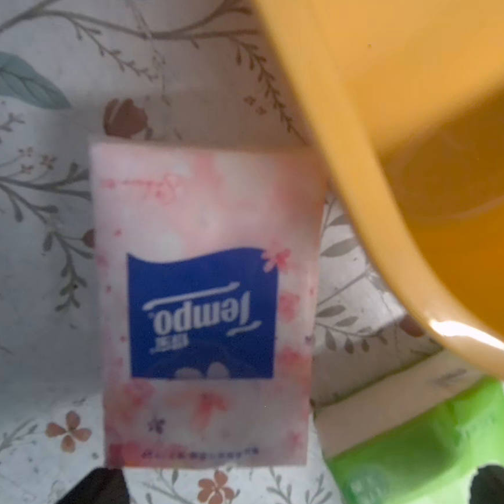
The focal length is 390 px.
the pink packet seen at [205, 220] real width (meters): 0.048
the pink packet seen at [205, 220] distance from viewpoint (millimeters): 83
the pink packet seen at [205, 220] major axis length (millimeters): 70
